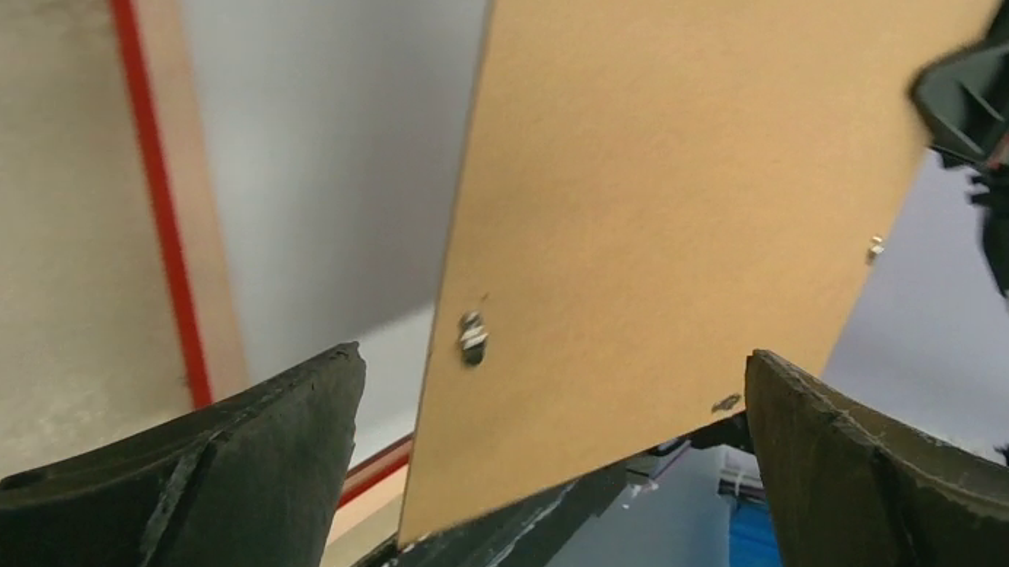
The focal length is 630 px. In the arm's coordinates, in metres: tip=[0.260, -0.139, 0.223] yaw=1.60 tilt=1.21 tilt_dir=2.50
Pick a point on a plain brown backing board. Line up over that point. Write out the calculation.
Plain brown backing board: pixel (696, 140)
Going straight down, the gripper lands at: (135, 306)
Error right in the picture ≈ 0.098 m
Error up in the picture ≈ 0.066 m
Picture right, in the arm's axes = (cos(yaw), sin(yaw)) = (cos(1.60), sin(1.60)) = (-0.029, 1.000)
Picture up, in the arm's axes = (-sin(yaw), cos(yaw)) = (-1.000, -0.029)
Move = error right × picture right + error up × picture up = 0.098 × (-0.029, 1.000) + 0.066 × (-1.000, -0.029) = (-0.069, 0.096) m
New position = tip + move = (0.260, -0.139) + (-0.069, 0.096) = (0.191, -0.043) m
Length of the move = √((-0.069)² + 0.096²) = 0.118 m
Lined up already (within 0.02 m)? 0.118 ≥ 0.02, so no
